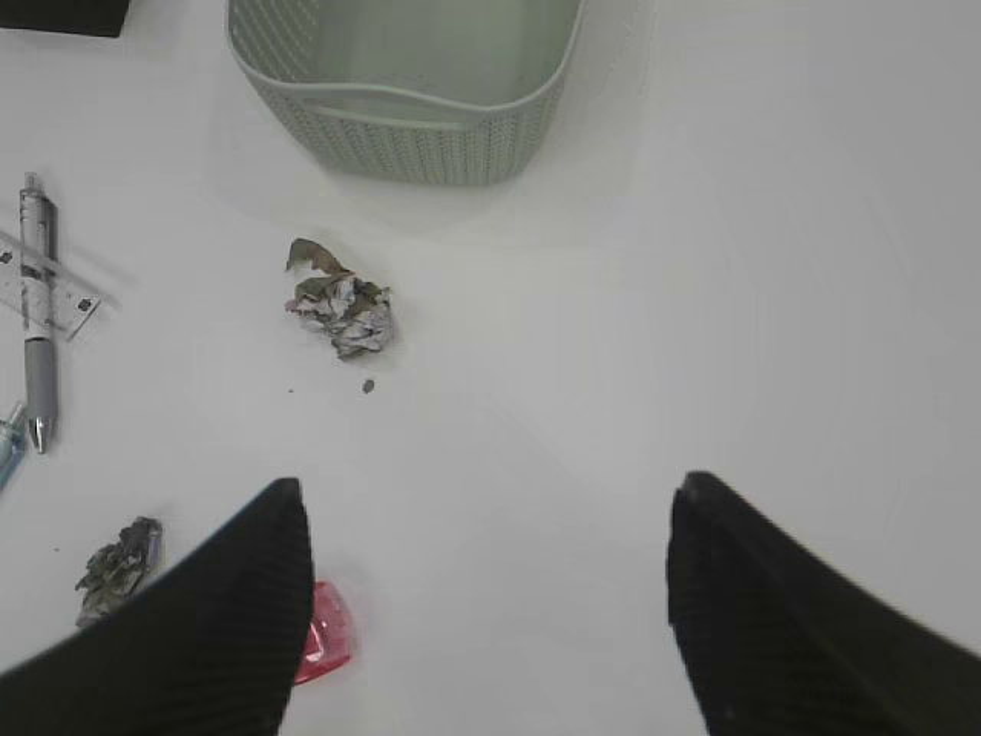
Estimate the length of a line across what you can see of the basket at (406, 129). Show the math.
Physical span ≈ 12.9 cm
Edge pixels: (258, 93), (560, 93)
Span in pixels = 560 - 258 = 302 px
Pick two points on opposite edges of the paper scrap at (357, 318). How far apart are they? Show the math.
Physical span ≈ 5.2 cm
Edge pixels: (298, 280), (389, 340)
Span in pixels = √((389 - 298)² + (340 - 280)²) = 109 px
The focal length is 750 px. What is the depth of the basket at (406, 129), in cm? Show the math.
Distance from the camera = focal length × physical span / span in pixels = 750 × 12.9 / 302 = 32.0 cm
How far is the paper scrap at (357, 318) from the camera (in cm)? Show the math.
Distance from the camera = focal length × physical span / span in pixels = 750 × 5.2 / 109 = 35.8 cm
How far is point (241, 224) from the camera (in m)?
0.394
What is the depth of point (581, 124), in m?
0.410
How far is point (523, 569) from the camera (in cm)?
34.1
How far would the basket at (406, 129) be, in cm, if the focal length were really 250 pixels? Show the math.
Distance from the camera = focal length × physical span / span in pixels = 250 × 12.9 / 302 = 10.7 cm
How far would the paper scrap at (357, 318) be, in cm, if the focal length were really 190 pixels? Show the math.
Distance from the camera = focal length × physical span / span in pixels = 190 × 5.2 / 109 = 9.1 cm
